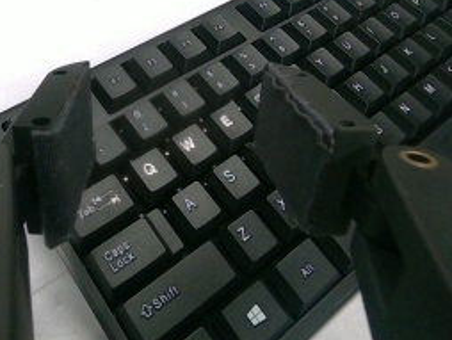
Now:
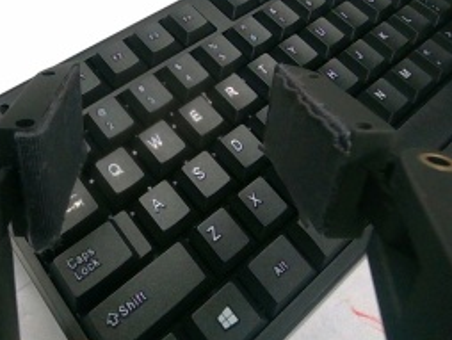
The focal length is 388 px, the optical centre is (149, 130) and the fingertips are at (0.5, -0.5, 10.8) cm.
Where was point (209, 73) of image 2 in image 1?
[239, 81]
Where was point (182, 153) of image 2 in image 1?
[213, 157]
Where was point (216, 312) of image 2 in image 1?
[245, 309]
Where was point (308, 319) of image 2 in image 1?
[332, 321]
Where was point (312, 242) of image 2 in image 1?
[338, 247]
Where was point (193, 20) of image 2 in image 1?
[223, 30]
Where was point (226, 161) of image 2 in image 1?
[255, 165]
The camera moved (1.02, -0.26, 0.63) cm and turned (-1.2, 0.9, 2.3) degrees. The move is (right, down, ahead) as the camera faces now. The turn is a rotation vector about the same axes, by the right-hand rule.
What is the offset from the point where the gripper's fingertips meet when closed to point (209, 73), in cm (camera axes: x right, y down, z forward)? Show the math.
In image 1: (239, 81)
Lens distortion: small
Corrected for the turn = (239, 81) rotated by (1.2, -0.9, -2.3) degrees = (231, 69)
Parallax in x = 231 - 209 = 22 px
Pixels from centre = 231 - 149 = 82 px
Depth = (focal length * move right - pixels from centre * move ahead) / parallax = (388 * 1.02 - 82 * 0.63) / 22 = (395.76 - 51.66) / 22 = 344.1 / 22 = 15.6 cm
Right of the camera = (x - centre x) * depth / focal length = (209 - 149) * 15.6 / 388 = 2.4 cm
Down from the camera = (y - centre y) * depth / focal length = (73 - 130) * 15.6 / 388 = -2.3 cm
Offset = (right, down, depth) - fingertips = (2.4, -2.3, 15.6) - (0.5, -0.5, 10.8) = (1.9, -1.8, 4.8) cm
Between the fingers? no
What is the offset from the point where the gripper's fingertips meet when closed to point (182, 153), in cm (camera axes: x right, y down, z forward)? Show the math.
In image 1: (213, 157)
Lens distortion: small
Corrected for the turn = (213, 157) rotated by (1.2, -0.9, -2.3) degrees = (208, 146)
Parallax in x = 208 - 182 = 26 px
Pixels from centre = 208 - 149 = 59 px
Depth = (focal length * move right - pixels from centre * move ahead) / parallax = (388 * 1.02 - 59 * 0.63) / 26 = (395.76 - 37.17) / 26 = 358.59 / 26 = 13.8 cm
Right of the camera = (x - centre x) * depth / focal length = (182 - 149) * 13.8 / 388 = 1.2 cm
Down from the camera = (y - centre y) * depth / focal length = (153 - 130) * 13.8 / 388 = 0.8 cm
Offset = (right, down, depth) - fingertips = (1.2, 0.8, 13.8) - (0.5, -0.5, 10.8) = (0.7, 1.3, 3.0) cm
Between the fingers? no
